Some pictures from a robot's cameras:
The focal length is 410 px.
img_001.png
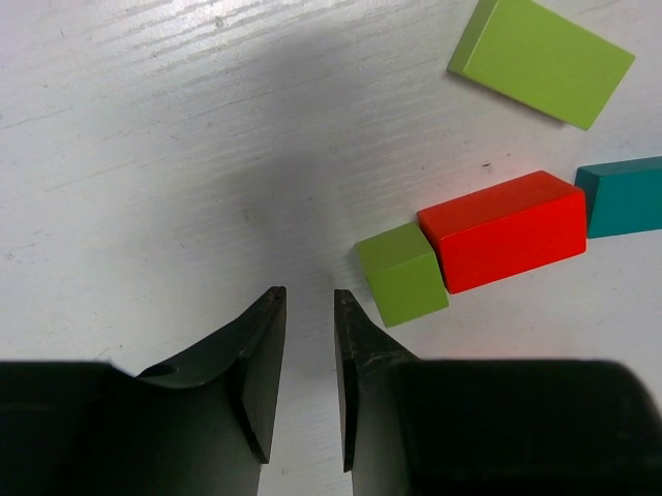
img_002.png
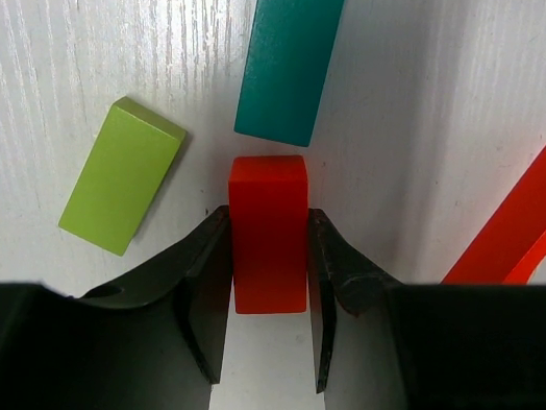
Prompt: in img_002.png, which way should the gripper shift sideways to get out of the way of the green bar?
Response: right

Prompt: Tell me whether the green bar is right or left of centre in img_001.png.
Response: right

